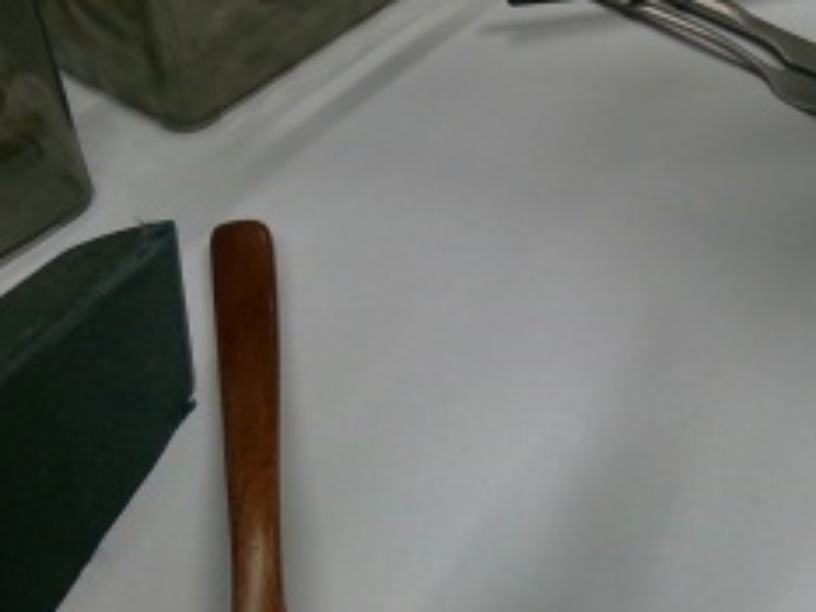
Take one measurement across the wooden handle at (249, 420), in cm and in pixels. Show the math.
Physical span ≈ 1.3 cm
Endpoints: (220, 422), (280, 418)
Apparent span = √((280 - 220)² + (422 - 418)²) = 60 px
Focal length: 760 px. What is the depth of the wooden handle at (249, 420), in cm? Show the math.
Depth = focal length × physical span / apparent span = 760 × 1.3 / 60 = 16.5 cm
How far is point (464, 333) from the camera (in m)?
0.19
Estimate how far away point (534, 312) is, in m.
0.20
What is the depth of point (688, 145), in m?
0.26
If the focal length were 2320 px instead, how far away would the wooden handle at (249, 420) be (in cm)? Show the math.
Depth = focal length × physical span / apparent span = 2320 × 1.3 / 60 = 50.3 cm
